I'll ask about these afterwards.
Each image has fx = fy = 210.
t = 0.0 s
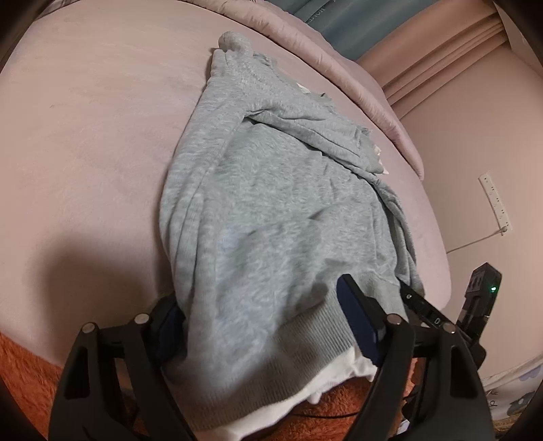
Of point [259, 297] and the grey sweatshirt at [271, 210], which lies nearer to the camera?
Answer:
point [259, 297]
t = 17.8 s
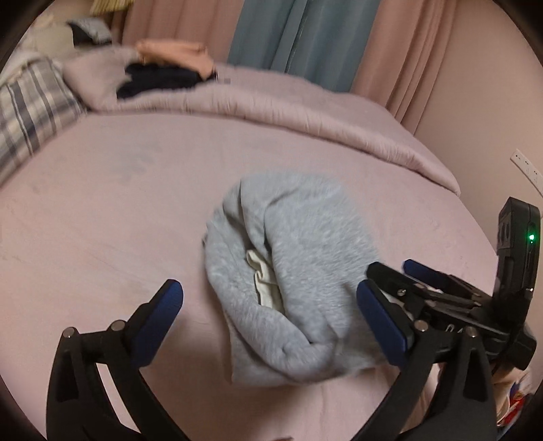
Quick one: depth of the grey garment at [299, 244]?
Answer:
18.5cm
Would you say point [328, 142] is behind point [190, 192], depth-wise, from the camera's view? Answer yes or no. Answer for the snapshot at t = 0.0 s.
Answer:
yes
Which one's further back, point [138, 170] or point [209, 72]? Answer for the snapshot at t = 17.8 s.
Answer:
point [209, 72]
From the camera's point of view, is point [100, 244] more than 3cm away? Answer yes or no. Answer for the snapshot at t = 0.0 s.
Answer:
yes
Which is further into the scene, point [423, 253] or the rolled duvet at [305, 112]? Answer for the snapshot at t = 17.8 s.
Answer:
the rolled duvet at [305, 112]
